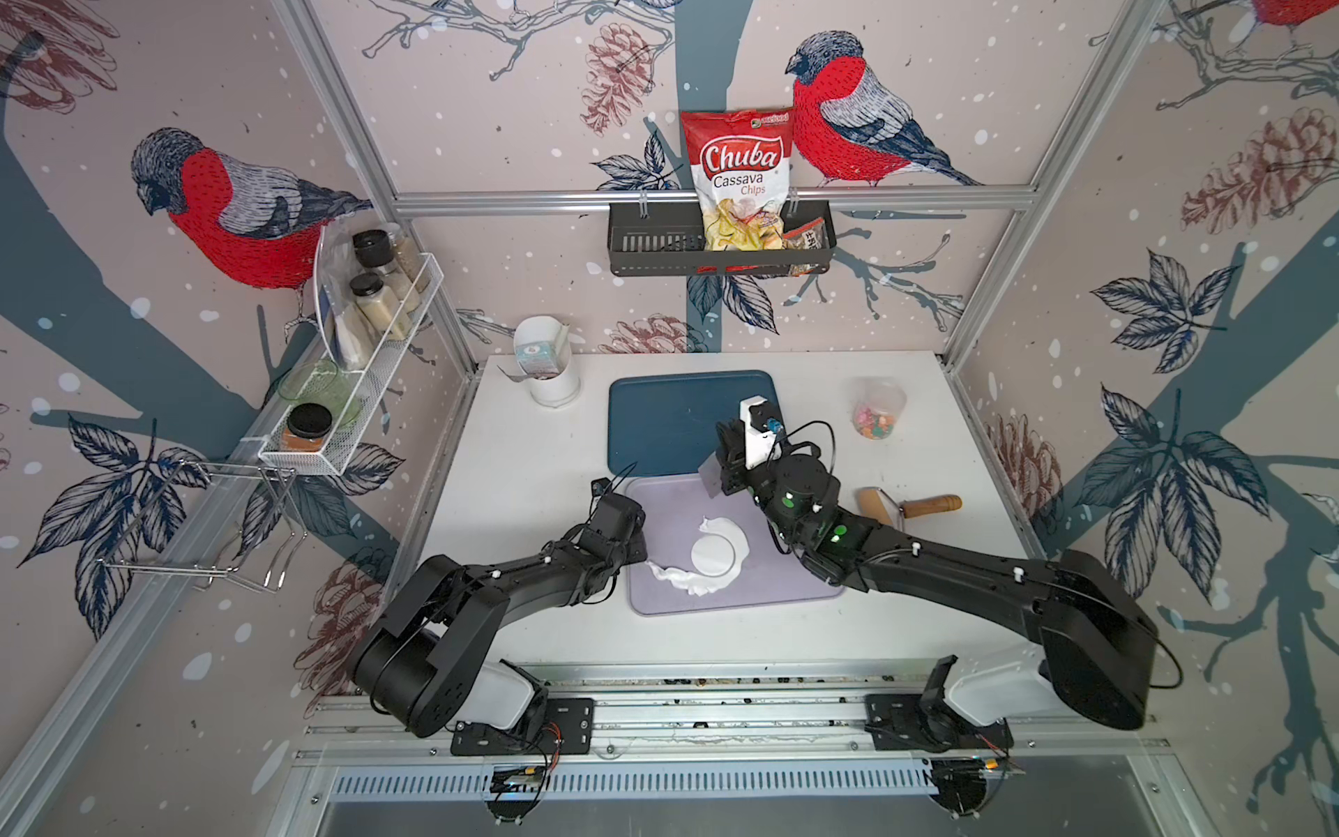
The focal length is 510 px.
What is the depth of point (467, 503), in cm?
99.6
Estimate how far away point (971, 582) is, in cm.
49.1
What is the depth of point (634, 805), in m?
0.689
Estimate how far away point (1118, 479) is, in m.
0.804
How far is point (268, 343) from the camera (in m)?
0.706
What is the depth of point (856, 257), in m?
1.097
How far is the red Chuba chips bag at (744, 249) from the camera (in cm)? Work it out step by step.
Edge pixels: (705, 250), (782, 248)
True size ≈ 13.4 cm
Size in pixels = √((782 - 705)² + (250 - 248)²) = 77 px
Depth = focal length × true size / size in pixels = 510 × 13.4 / 77 = 88.8 cm
